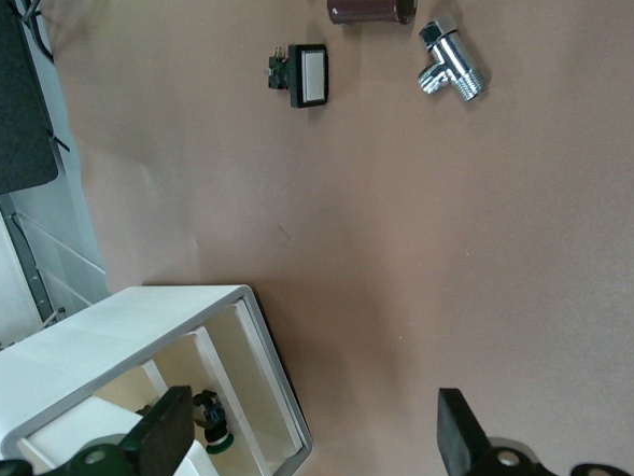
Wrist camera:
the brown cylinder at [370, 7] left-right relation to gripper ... Right
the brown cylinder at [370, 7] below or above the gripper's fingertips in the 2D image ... Above
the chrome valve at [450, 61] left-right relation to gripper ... Right
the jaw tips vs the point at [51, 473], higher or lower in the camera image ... Higher
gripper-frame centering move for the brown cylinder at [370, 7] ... 3 centimetres to the right and 23 centimetres up
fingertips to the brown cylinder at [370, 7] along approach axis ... 15 centimetres
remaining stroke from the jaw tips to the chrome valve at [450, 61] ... 14 centimetres
